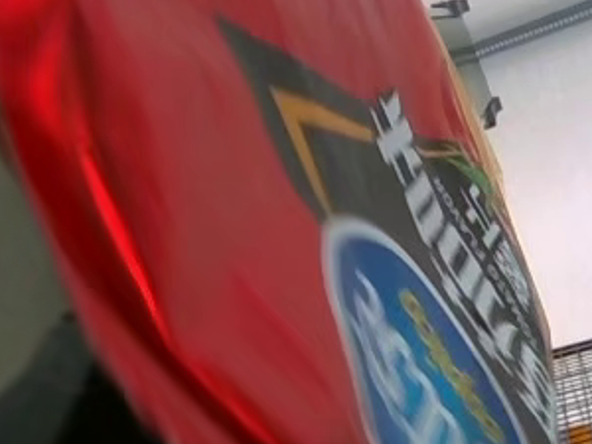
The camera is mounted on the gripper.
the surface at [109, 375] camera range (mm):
76
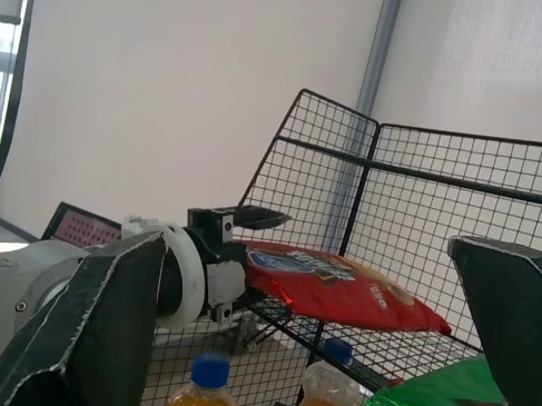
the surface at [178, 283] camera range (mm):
265
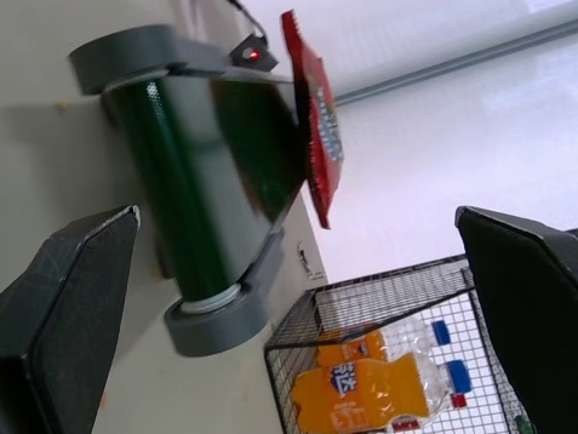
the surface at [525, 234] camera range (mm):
84
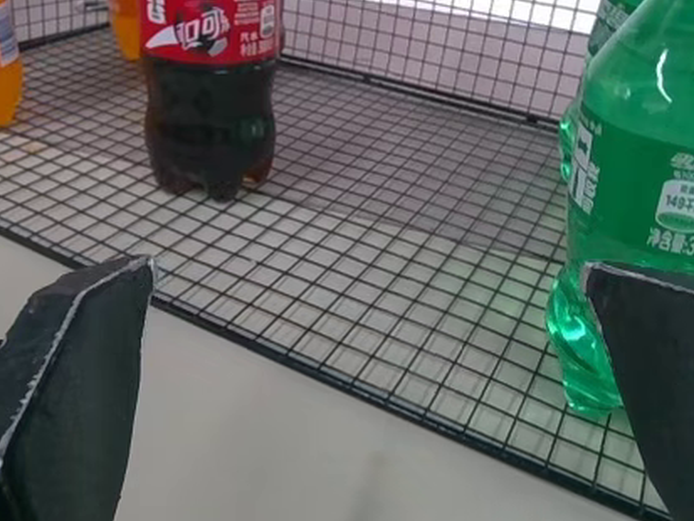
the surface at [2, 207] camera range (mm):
291
